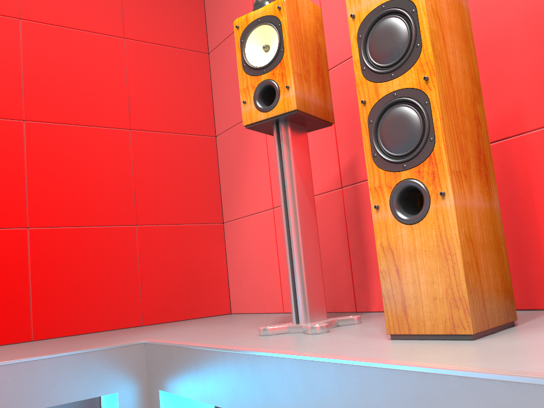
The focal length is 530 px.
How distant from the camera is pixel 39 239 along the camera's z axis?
7.89 ft

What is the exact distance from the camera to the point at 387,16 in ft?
3.93

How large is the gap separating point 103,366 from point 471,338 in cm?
117

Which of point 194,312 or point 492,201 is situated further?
point 194,312

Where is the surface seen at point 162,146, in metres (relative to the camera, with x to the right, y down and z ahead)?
(-0.58, -0.31, 2.83)

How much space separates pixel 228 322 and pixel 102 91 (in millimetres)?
1343

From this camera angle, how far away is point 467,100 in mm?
1201

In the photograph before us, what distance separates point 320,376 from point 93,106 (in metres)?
2.08

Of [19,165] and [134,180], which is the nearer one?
[19,165]

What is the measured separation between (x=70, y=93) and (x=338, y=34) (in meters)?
1.34

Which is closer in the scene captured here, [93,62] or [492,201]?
[492,201]

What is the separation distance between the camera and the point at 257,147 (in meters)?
2.66

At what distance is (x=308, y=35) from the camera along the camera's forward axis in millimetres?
1677

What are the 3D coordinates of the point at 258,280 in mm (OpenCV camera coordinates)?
(-69, 385, 2655)

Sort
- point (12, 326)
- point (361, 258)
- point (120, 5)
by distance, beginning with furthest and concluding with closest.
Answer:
point (120, 5)
point (12, 326)
point (361, 258)

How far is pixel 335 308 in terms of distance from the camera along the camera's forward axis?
2172 millimetres

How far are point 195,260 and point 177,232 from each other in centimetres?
18

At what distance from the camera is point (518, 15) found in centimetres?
152

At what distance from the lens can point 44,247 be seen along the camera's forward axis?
94.9 inches

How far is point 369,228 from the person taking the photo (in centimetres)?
201

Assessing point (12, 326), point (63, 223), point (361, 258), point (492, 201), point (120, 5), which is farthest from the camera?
point (120, 5)

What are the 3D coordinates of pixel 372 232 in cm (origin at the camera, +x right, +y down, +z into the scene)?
(38, 11, 200)

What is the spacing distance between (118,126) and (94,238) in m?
0.59
